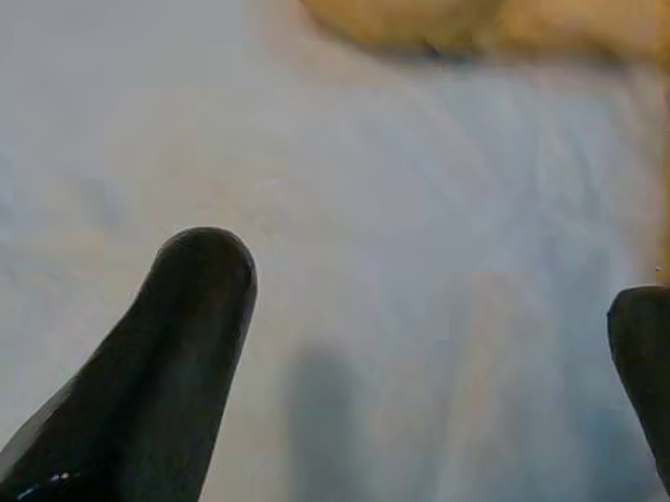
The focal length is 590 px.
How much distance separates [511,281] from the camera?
0.191 meters

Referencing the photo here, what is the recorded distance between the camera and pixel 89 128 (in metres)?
0.237

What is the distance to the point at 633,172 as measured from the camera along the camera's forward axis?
0.198 m

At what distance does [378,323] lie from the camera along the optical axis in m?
0.184

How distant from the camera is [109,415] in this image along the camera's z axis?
6.3cm

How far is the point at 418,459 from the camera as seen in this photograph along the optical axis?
6.80 inches

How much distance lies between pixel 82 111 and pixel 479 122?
0.158 meters

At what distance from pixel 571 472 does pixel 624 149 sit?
0.370 ft

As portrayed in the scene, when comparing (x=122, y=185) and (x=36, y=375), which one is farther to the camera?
(x=122, y=185)

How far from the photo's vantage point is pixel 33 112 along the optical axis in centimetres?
24.8

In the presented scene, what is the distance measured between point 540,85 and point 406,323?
0.109 meters

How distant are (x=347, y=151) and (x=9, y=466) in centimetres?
16.9

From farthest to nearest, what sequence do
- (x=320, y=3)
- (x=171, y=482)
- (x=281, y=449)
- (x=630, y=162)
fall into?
(x=320, y=3) > (x=630, y=162) > (x=281, y=449) > (x=171, y=482)

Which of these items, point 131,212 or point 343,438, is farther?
point 131,212

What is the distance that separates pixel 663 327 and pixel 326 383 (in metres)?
0.108

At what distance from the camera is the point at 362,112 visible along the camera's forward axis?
22.4 cm

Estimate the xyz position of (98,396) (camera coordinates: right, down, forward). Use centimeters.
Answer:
(-2.5, 1.6, 6.5)

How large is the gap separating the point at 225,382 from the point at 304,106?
157mm

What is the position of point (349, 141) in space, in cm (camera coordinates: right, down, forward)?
(0.6, -4.0, 21.8)

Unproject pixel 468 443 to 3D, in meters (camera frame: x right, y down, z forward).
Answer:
(0.041, 0.059, 0.176)

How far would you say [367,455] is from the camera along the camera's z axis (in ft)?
0.560

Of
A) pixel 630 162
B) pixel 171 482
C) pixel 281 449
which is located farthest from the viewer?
pixel 630 162

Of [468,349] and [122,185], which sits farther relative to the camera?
[122,185]
